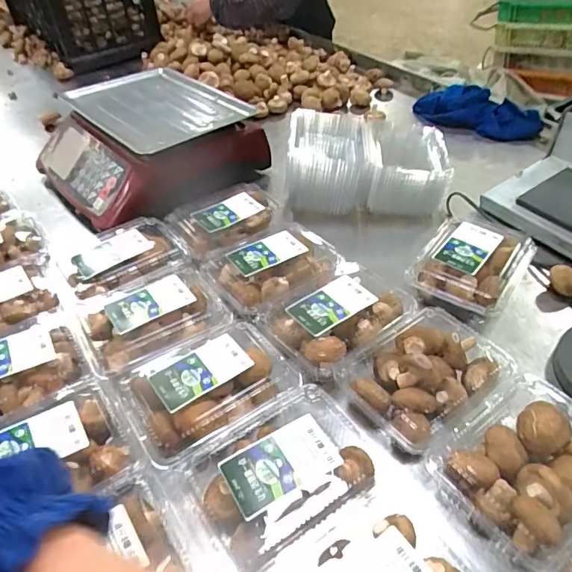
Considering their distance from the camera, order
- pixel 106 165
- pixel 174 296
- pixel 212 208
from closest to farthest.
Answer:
pixel 174 296 < pixel 212 208 < pixel 106 165

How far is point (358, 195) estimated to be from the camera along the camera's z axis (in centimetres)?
81.1

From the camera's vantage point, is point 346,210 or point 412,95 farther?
point 412,95

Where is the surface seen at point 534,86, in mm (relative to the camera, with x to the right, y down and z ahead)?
(956, -769, 1853)

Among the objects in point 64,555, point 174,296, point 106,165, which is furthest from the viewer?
point 106,165

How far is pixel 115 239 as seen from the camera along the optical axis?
715mm

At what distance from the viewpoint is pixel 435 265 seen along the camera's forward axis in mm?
655

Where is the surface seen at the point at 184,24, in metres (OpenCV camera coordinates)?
(-0.349, -0.903, 1.661)

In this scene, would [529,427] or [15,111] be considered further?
[15,111]

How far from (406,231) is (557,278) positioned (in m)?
0.234

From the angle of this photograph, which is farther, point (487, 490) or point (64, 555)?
point (487, 490)

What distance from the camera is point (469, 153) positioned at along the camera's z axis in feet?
3.222

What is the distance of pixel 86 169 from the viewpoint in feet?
2.791

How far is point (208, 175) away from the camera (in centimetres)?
84.0

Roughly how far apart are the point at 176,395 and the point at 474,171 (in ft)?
2.402

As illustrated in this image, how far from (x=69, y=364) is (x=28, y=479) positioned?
0.299 meters

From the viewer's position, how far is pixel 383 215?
31.86 inches

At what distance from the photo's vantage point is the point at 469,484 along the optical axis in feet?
1.463

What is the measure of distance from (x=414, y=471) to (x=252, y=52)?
1.096 metres

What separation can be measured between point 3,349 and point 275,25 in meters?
1.323

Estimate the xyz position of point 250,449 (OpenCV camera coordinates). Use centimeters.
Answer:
(-3.3, 15.3, 44.9)

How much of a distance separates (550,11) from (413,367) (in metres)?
1.733

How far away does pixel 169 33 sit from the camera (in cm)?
157.9
